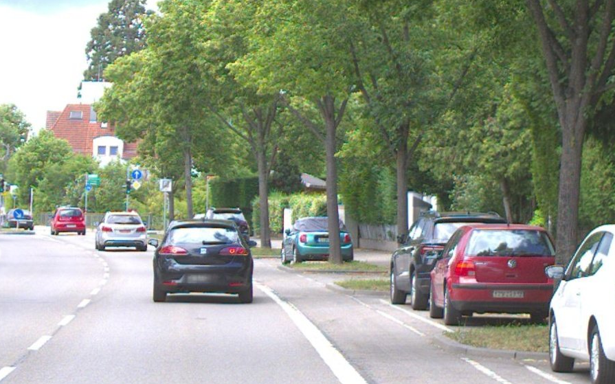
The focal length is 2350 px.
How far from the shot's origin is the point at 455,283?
114 ft

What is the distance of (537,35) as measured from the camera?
98.0ft

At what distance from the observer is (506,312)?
107ft

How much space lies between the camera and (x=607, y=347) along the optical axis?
2132 cm

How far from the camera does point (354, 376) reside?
22.3 metres

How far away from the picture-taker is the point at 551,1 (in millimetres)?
27969

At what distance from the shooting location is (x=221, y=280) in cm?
3931

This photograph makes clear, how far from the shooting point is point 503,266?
106ft
